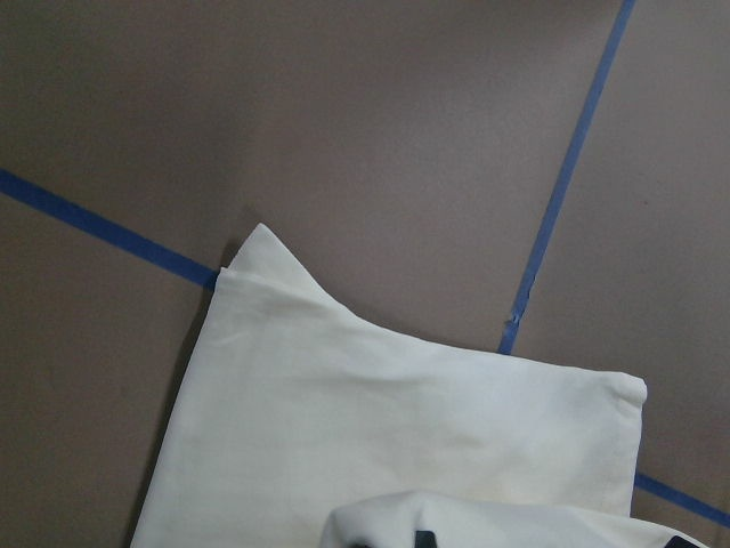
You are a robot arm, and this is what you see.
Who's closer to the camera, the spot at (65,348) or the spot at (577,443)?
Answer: the spot at (65,348)
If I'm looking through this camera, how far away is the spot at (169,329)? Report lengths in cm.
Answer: 27.2 centimetres
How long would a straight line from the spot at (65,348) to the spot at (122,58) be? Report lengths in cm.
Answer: 14.8 centimetres
